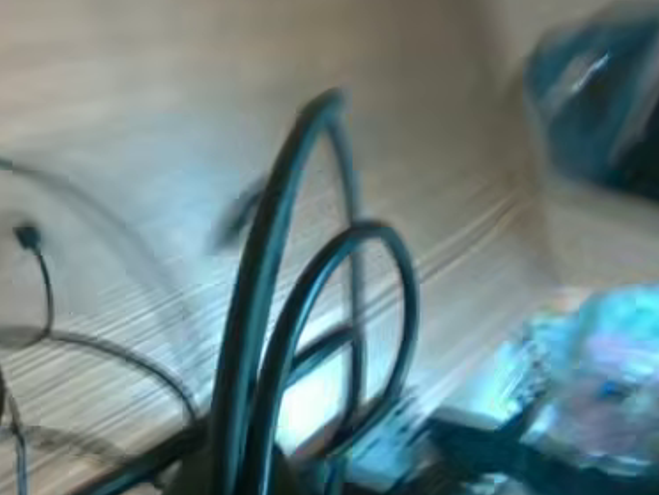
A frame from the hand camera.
The depth at the surface at (77,235) is 386 millimeters.
The depth at the surface at (22,469) is 351 millimeters.
The depth at the surface at (85,361) is 386 millimeters.
The depth at the surface at (438,272) is 696 millimeters.
